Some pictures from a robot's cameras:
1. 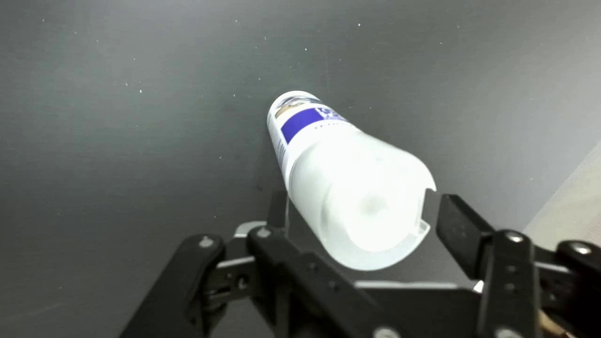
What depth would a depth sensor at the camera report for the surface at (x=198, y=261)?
10.1 cm.
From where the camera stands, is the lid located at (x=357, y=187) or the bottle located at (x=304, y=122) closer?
Going with the lid.
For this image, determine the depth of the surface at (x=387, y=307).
That's 8.8 cm.
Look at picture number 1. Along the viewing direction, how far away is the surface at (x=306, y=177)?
Around 18.3 cm.
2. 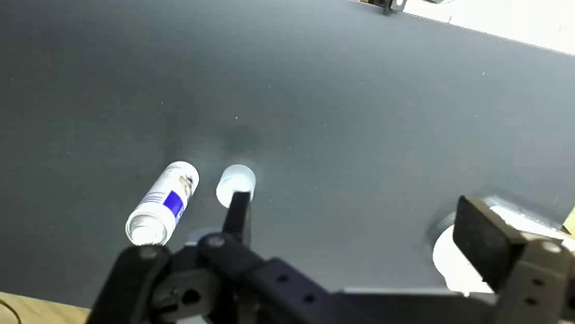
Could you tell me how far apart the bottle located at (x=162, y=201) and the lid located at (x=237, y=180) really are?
approx 12.6 cm
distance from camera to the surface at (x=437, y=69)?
It's about 57.7 cm away.
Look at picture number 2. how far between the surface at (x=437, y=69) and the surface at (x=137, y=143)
Roughly 49.5 cm in a straight line.
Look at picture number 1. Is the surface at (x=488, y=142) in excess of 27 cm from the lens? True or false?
True.
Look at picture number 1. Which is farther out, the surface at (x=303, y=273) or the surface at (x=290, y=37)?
The surface at (x=290, y=37) is further.
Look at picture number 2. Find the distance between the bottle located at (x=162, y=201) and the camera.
52.8 cm or so.
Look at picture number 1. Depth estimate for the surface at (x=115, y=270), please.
About 37.8 cm from the camera.
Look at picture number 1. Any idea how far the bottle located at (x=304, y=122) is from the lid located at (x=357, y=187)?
Somewhere around 8.3 cm.
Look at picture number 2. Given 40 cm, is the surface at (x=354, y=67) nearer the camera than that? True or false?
False.
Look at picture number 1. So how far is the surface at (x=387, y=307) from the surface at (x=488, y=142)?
Estimated: 37.1 cm.
